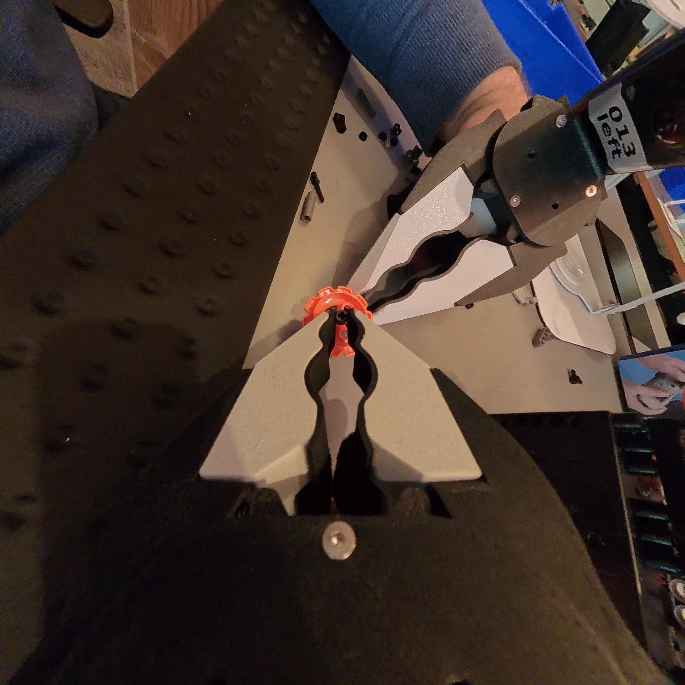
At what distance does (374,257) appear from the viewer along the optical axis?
0.166 meters

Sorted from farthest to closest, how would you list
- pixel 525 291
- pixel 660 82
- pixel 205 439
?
pixel 525 291 → pixel 660 82 → pixel 205 439

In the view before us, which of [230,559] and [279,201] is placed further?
[279,201]

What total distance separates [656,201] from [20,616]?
7.942 ft

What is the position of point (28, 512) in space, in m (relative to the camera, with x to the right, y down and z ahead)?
(-0.096, 0.052, 0.088)

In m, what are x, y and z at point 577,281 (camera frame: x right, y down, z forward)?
(0.303, -0.079, 0.370)

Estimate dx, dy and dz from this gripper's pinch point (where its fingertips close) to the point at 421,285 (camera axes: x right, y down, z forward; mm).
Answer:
(45, -18, 14)

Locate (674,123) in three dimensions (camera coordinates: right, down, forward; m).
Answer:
(0.120, -0.079, 0.104)

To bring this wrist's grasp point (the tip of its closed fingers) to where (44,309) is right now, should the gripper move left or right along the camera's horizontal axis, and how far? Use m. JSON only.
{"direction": "left", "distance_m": 0.109}

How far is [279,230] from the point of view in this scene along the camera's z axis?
0.170 metres

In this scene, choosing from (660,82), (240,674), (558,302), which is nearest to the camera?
(240,674)

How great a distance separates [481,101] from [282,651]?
291mm

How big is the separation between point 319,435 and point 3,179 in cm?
18.1

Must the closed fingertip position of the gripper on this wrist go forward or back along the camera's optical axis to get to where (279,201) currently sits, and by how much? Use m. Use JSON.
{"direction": "forward", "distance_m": 0.022}

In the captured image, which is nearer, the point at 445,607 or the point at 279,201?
the point at 445,607

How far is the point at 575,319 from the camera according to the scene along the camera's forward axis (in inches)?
13.76

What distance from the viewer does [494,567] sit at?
1.83 inches

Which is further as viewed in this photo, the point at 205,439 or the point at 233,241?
the point at 233,241

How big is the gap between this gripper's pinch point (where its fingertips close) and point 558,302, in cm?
32.1

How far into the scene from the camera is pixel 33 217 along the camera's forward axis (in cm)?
11.2

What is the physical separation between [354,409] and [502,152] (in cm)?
16.1

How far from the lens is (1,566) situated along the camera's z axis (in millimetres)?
82

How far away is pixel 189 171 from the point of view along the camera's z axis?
0.150 m

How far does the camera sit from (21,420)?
93 mm

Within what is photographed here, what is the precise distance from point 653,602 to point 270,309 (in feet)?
0.653

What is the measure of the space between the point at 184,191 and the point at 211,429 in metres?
0.131

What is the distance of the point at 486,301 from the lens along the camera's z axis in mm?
278
